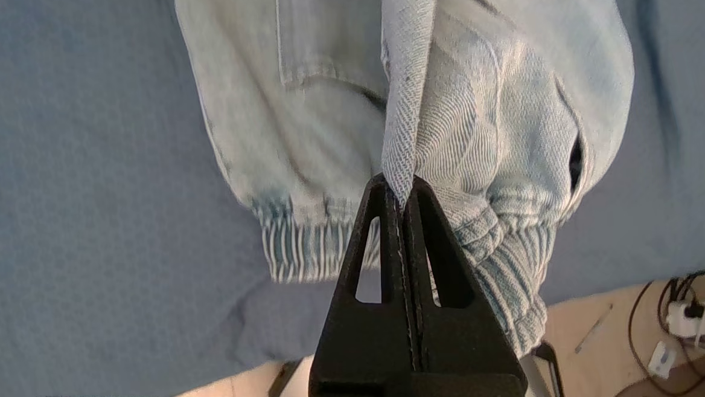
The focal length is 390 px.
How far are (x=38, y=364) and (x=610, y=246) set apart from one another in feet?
1.49

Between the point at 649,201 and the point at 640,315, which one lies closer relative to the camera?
the point at 649,201

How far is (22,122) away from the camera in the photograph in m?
0.23

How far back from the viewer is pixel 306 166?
0.25 meters

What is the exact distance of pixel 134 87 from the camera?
249mm

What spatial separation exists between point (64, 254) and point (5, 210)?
40 millimetres

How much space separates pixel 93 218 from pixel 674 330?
1447 mm

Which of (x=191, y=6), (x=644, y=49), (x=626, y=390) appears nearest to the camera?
(x=191, y=6)

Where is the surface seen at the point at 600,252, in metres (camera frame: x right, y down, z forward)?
(0.229, 0.050, 0.353)

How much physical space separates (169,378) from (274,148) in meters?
0.18

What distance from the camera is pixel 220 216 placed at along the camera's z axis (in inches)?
10.49

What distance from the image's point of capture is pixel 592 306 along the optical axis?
42.09 inches

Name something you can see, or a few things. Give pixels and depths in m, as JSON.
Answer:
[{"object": "waistband", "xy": [314, 247], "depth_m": 0.252}]

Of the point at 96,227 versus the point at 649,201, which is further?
the point at 649,201

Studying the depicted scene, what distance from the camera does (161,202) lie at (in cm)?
25.8

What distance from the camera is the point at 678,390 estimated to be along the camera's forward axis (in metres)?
1.11

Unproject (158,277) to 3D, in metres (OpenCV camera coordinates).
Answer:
(-0.127, 0.052, 0.260)

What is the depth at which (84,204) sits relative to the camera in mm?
247
